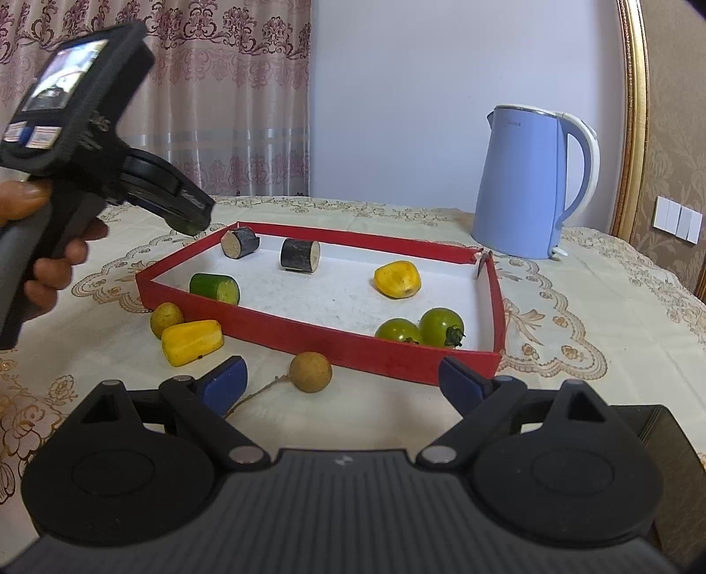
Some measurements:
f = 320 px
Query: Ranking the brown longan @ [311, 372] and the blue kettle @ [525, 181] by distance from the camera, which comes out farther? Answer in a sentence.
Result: The blue kettle is more distant.
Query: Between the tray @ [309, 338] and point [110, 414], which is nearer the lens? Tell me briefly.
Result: Looks like point [110, 414].
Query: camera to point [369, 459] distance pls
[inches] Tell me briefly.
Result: Roughly 2.2 inches from the viewpoint.
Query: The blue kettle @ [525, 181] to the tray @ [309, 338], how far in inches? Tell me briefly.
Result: About 15.3 inches.
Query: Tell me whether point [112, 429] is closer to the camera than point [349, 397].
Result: yep
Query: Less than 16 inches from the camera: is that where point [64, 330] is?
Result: yep
